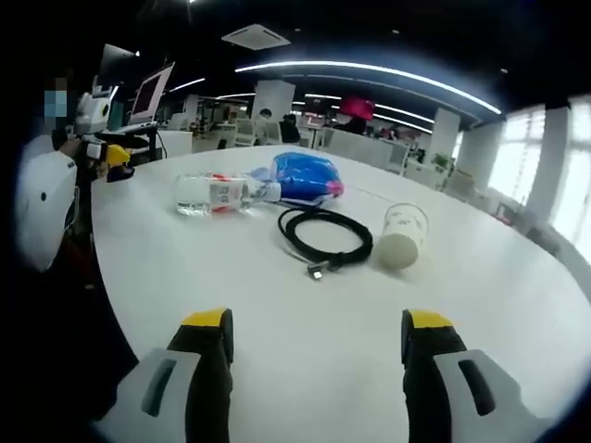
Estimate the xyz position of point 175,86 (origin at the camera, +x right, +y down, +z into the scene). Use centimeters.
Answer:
(-337.1, -364.9, 362.2)

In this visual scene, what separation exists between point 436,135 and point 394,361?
4.991m

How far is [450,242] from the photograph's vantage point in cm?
35.2

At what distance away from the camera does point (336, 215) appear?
335 millimetres

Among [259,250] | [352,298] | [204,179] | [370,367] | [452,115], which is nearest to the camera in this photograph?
[370,367]

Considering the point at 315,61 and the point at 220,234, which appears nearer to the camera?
the point at 220,234

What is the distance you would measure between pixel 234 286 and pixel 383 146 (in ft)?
4.655

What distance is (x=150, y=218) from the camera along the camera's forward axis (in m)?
0.260

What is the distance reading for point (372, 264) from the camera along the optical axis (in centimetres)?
24.9

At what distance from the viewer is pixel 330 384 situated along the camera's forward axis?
0.349 ft

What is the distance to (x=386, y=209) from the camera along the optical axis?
453mm

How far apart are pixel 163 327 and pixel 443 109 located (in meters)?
5.253

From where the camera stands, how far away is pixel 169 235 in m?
0.233

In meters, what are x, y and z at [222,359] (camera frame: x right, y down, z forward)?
(-0.034, 0.062, 0.068)

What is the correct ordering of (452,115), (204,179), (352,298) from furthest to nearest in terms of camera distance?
(452,115), (204,179), (352,298)

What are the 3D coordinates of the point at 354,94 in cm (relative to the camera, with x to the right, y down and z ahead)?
(134.2, -308.1, 382.1)

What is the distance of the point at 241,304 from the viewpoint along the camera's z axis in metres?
0.165

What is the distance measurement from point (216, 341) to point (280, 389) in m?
0.072

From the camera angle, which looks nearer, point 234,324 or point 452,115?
point 234,324

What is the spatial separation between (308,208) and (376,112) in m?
4.888

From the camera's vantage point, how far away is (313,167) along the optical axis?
37.8 centimetres

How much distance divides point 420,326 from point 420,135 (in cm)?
520.5

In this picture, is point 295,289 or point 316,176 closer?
point 295,289
